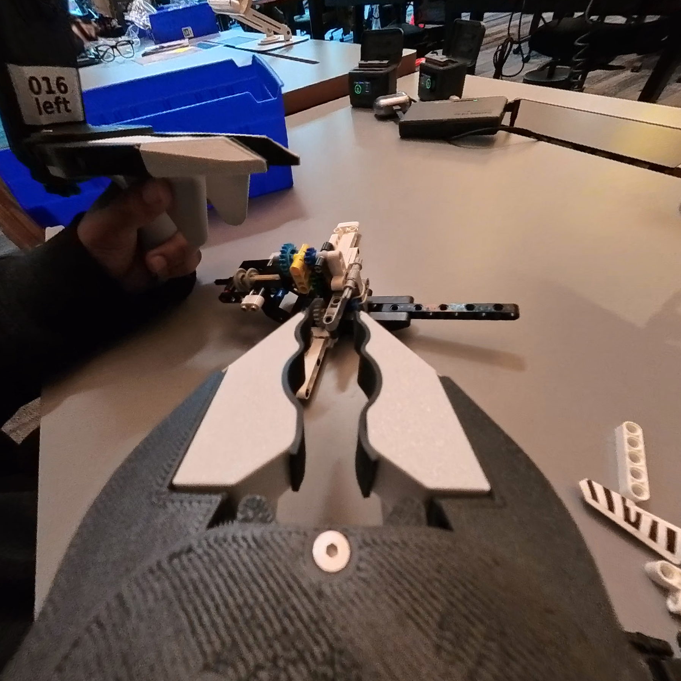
If you measured straight from the spot at pixel <91, 450> to the spot at pixel <600, 403> with a ruler, what would you get? Answer in centimetres. Digits only.
30.9
From the viewpoint of this shot, is the spot at pixel <359, 325> under 6 cm away? Return a boolean.
false
Distance, the spot at pixel <254, 395> to the spot at pixel <663, 366>? Answer in centimetres. Digits only.
23.9
